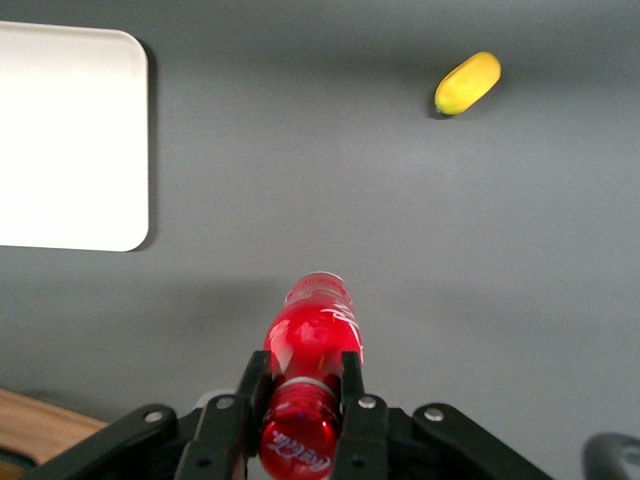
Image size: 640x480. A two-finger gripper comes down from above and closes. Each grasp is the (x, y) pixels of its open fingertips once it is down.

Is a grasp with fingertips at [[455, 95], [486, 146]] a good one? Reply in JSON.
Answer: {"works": false, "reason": "finger_hits_object"}

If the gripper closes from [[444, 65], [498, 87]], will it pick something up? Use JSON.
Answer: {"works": true}

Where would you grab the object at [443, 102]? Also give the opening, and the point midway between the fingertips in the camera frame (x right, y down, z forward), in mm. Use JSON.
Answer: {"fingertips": [[446, 65], [478, 107]], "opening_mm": 65, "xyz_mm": [169, -188, 470]}

